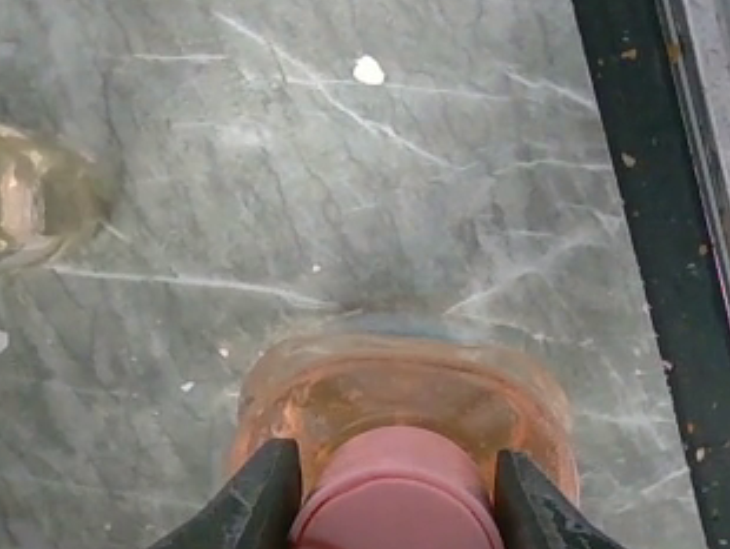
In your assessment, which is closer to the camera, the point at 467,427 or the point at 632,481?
the point at 467,427

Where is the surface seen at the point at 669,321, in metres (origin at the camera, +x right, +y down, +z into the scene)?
(0.111, 0.017, 0.330)

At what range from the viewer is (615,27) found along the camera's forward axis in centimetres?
33.7

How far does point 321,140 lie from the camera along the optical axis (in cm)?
32.3

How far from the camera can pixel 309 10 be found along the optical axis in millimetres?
324

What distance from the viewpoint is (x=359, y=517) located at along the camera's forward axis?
0.12 m

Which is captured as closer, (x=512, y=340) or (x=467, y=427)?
(x=467, y=427)

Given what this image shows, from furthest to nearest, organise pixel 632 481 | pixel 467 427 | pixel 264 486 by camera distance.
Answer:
pixel 632 481 > pixel 467 427 > pixel 264 486

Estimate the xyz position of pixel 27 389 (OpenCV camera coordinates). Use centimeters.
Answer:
(-11.9, 4.1, 32.9)

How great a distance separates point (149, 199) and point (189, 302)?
0.04 meters

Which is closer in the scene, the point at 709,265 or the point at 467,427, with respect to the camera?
the point at 467,427

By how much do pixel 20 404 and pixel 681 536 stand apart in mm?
239

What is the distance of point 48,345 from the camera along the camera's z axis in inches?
12.95

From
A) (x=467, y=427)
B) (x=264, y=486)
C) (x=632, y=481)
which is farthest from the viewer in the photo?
(x=632, y=481)

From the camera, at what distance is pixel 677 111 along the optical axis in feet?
1.10

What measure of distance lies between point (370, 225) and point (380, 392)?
0.555ft

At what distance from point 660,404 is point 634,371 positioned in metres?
0.01

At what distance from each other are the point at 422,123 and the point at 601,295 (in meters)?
0.09

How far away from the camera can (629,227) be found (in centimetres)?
33.0

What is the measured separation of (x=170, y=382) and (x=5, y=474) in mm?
69

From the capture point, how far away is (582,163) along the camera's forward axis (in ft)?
1.04

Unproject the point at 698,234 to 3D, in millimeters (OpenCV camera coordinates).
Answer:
(122, -14, 334)

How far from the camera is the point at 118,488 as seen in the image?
0.33 metres
